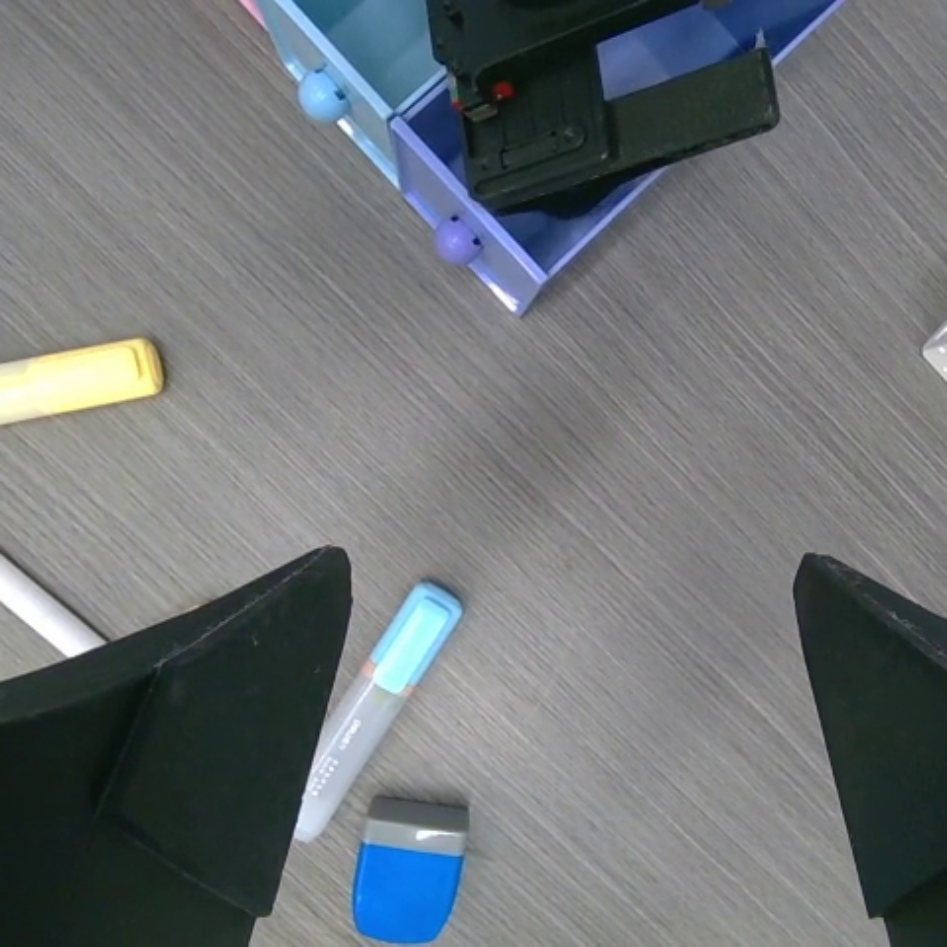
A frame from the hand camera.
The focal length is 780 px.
Prompt: In this image, is the yellow marker less than 40cm from the tips of the fingers?
Response: yes

